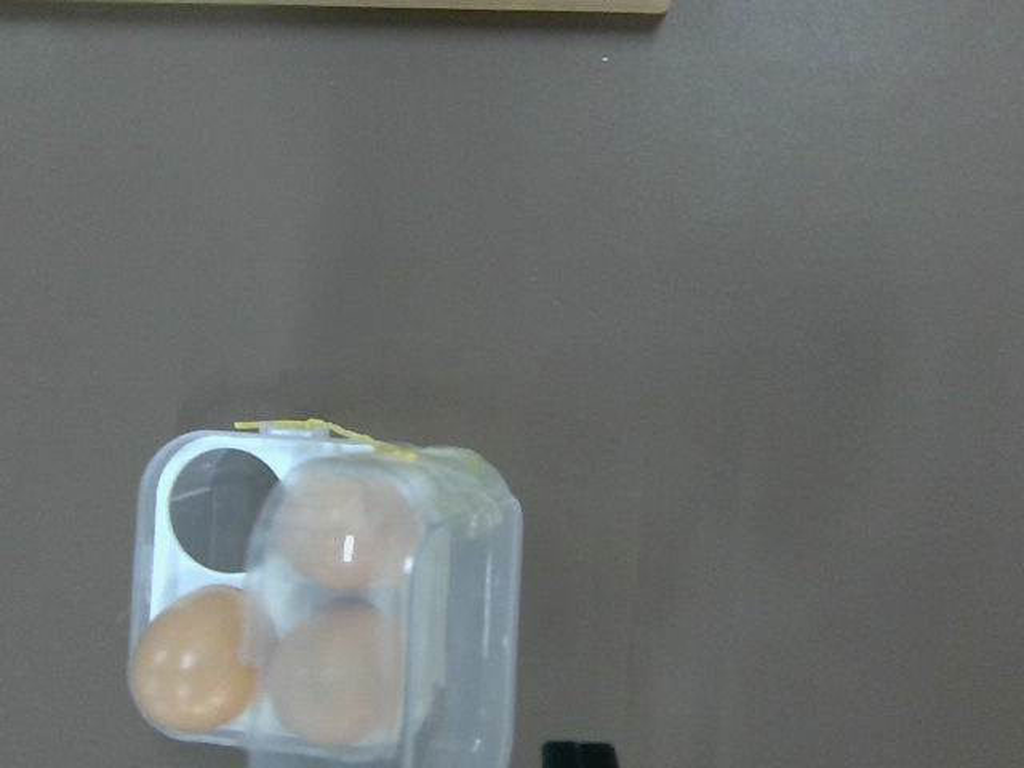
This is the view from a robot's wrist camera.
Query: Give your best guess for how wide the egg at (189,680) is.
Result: 3 centimeters
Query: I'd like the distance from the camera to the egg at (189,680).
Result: 22 centimeters
